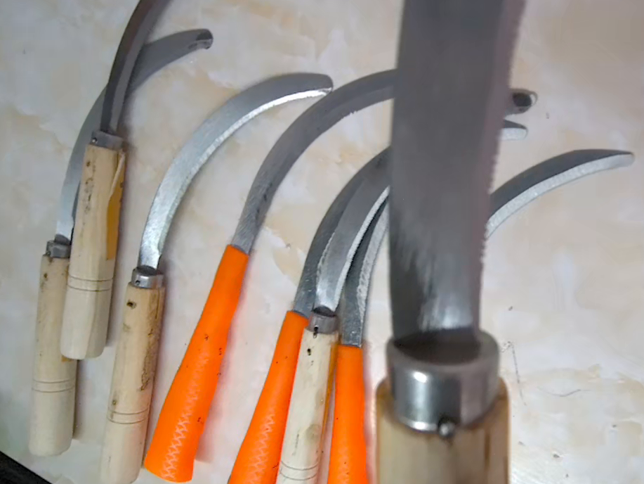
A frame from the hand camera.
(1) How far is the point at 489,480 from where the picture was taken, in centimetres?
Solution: About 6.4 centimetres from the camera.
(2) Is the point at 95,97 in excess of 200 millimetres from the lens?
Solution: yep
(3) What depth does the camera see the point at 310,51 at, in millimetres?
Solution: That's 296 millimetres.
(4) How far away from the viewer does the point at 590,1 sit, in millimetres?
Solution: It's 227 millimetres away.
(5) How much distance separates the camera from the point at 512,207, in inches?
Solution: About 9.6 inches from the camera.
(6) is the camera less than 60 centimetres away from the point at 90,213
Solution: yep
